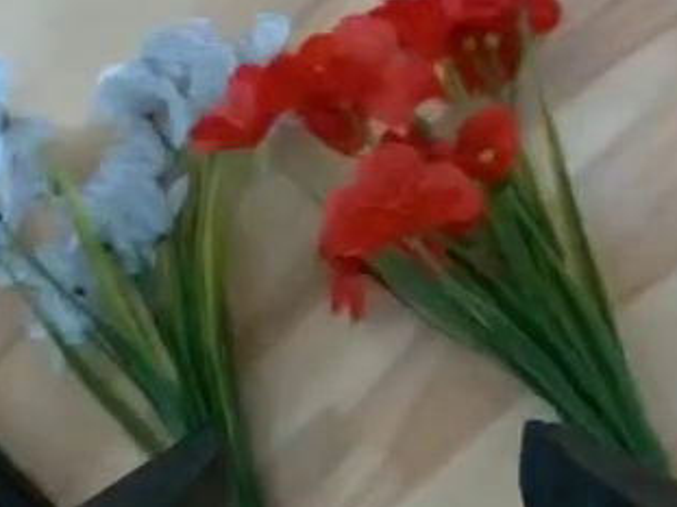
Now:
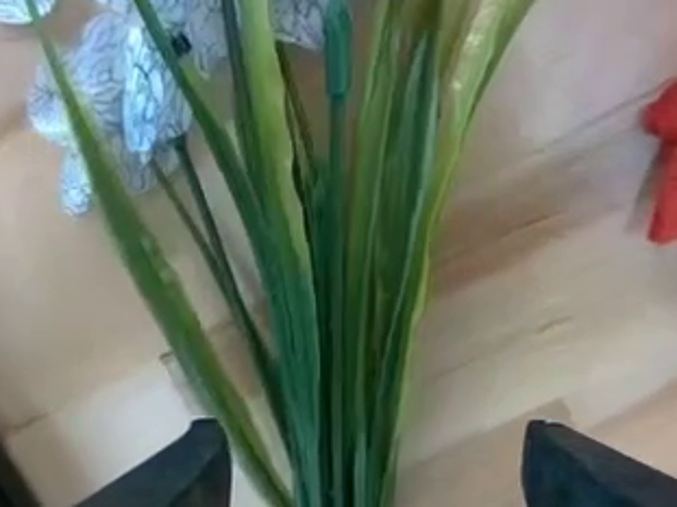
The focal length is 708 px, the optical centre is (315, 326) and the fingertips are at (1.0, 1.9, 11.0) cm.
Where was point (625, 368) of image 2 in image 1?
[352, 381]
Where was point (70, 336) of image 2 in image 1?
[82, 444]
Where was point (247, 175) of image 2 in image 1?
[131, 344]
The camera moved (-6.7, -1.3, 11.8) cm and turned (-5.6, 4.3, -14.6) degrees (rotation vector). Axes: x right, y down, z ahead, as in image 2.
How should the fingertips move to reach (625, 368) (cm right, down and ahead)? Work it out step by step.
In image 1: (352, 381)
Lens distortion: small
With the camera's turn undone = (352, 381) rotated by (5.6, -4.3, 14.6) degrees = (293, 313)
Parallax in x = 293 - 625 = -332 px
Pixels from centre = 293 - 315 = -22 px
Depth = (focal length · move right - pixels from centre · move ahead) / parallax = (708 · (-6.7) - (-22) · 11.8) / (-332) = (-4743.6 - (-259.6)) / (-332) = -4484 / (-332) = 13.5 cm
Right of the camera = (x - centre x) · depth / focal length = (625 - 315) · 13.5 / 708 = 5.9 cm
Down from the camera = (y - centre y) · depth / focal length = (368 - 326) · 13.5 / 708 = 0.8 cm
From the fingertips = (right, down, depth) - fingertips = (5.9, 0.8, 13.5) - (1.0, 1.9, 11.0) = (4.9, -1.1, 2.5) cm
Would closing now pinch that exact spot? no
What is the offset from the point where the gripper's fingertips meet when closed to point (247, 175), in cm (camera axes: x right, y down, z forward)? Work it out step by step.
In image 1: (131, 344)
Lens distortion: small
With the camera's turn undone = (131, 344) rotated by (5.6, -4.3, 14.6) degrees = (83, 220)
Parallax in x = 83 - 247 = -164 px
Pixels from centre = 83 - 315 = -232 px
Depth = (focal length · move right - pixels from centre · move ahead) / parallax = (708 · (-6.7) - (-232) · 11.8) / (-164) = (-4743.6 - (-2737.6)) / (-164) = -2006 / (-164) = 12.2 cm
Right of the camera = (x - centre x) · depth / focal length = (247 - 315) · 12.2 / 708 = -1.2 cm
Down from the camera = (y - centre y) · depth / focal length = (175 - 326) · 12.2 / 708 = -2.6 cm
From the fingertips = (right, down, depth) - fingertips = (-1.2, -2.6, 12.2) - (1.0, 1.9, 11.0) = (-2.2, -4.5, 1.2) cm
Would closing now pinch that exact spot? no
